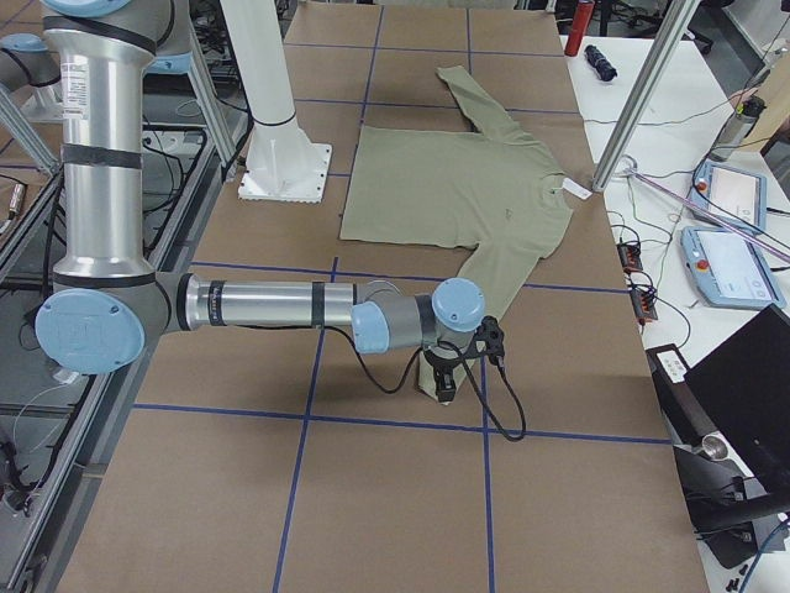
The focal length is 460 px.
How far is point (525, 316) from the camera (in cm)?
117.8
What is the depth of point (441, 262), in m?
1.271
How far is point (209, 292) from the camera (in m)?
0.733
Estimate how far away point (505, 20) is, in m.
2.082
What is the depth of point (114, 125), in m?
0.550
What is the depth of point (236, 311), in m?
0.739
